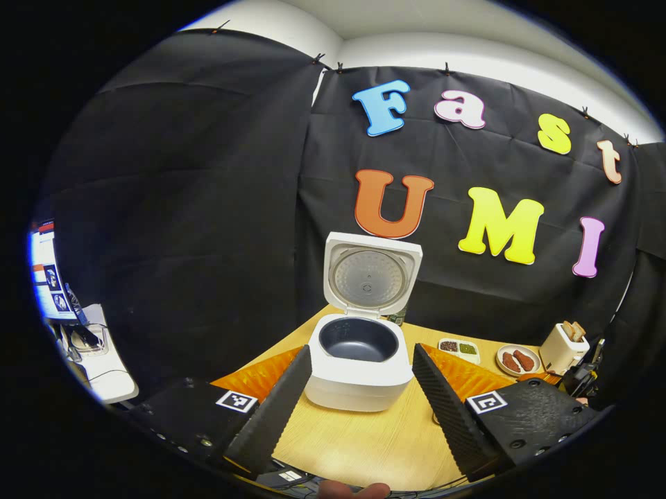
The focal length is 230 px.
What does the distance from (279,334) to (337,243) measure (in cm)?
71.3

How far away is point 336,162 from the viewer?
2.815ft

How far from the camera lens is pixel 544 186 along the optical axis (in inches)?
20.11

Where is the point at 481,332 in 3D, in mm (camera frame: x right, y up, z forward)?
(597, -396, 704)

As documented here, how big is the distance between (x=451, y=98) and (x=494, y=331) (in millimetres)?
1136

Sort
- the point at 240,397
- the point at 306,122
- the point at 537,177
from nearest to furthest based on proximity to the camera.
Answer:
the point at 240,397 < the point at 537,177 < the point at 306,122

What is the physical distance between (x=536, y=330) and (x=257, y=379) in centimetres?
106.4

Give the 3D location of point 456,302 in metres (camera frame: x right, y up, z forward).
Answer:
(0.472, -0.237, 0.741)

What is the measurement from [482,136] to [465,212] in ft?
1.202

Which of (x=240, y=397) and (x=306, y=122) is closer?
(x=240, y=397)

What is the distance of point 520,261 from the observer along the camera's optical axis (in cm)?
61.1

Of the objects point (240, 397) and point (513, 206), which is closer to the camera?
point (240, 397)

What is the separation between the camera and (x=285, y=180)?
33.21 inches

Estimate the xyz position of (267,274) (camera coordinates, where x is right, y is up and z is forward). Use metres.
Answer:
(-0.268, -0.113, 0.866)

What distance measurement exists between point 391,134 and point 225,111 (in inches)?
25.65

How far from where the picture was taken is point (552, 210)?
505mm

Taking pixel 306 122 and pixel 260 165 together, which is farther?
pixel 306 122

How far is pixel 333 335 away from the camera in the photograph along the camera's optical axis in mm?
522

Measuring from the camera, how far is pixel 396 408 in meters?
0.354

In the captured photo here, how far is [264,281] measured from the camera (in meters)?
0.861

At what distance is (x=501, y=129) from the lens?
0.548 metres

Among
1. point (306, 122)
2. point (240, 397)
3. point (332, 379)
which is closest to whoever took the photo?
point (240, 397)

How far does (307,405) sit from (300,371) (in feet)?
1.235
